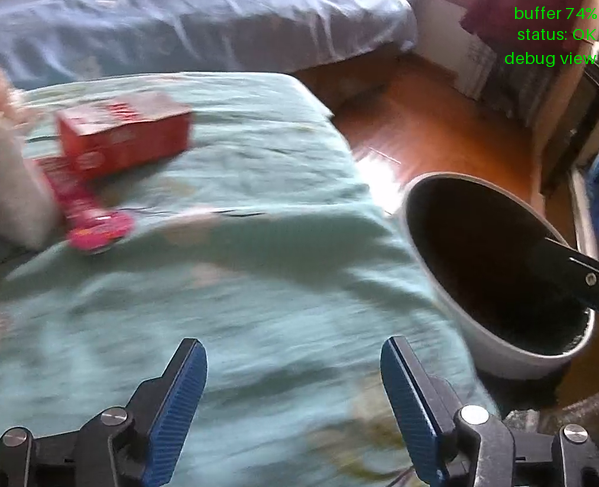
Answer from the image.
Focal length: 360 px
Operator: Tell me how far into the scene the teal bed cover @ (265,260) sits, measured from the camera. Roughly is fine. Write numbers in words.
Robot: seven inches
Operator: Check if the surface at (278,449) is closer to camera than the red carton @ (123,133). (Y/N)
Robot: Y
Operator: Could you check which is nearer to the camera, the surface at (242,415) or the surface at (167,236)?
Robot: the surface at (242,415)
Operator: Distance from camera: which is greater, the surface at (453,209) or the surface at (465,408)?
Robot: the surface at (453,209)
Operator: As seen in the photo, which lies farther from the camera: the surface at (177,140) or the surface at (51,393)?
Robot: the surface at (177,140)
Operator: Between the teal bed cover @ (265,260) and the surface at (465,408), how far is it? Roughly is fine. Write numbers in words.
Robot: five inches
